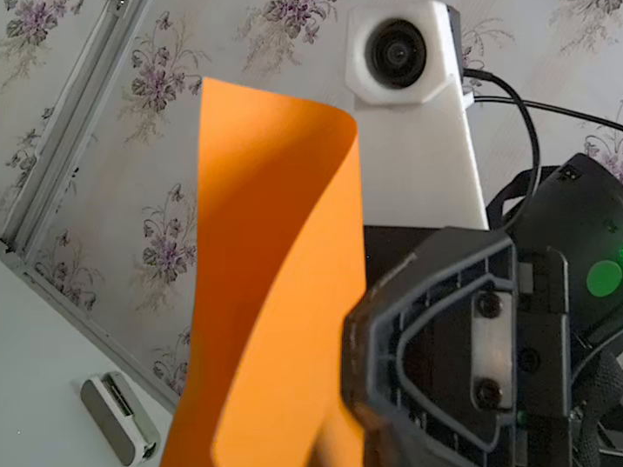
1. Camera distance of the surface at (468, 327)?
17.7 centimeters.
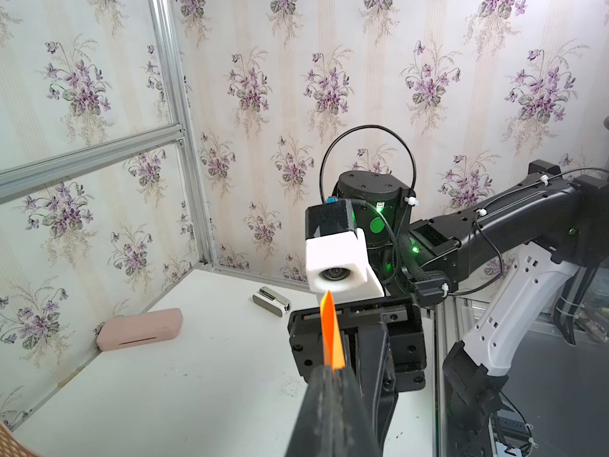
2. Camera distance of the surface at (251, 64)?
75.6 centimeters.
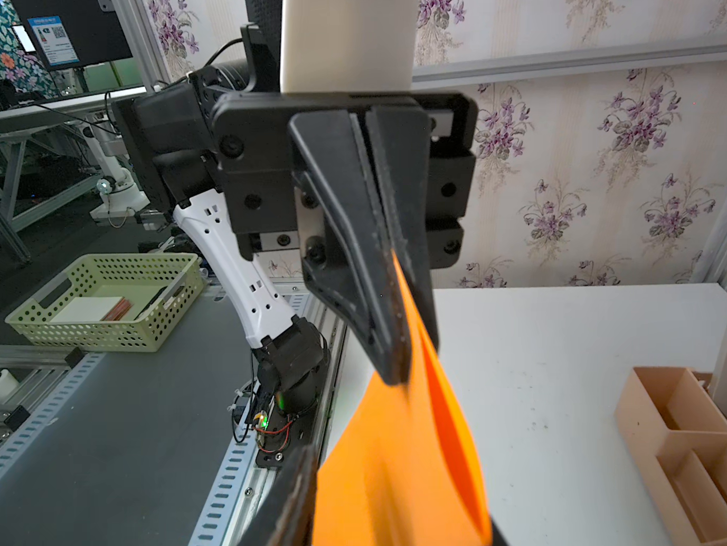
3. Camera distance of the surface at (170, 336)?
72.0 centimeters.
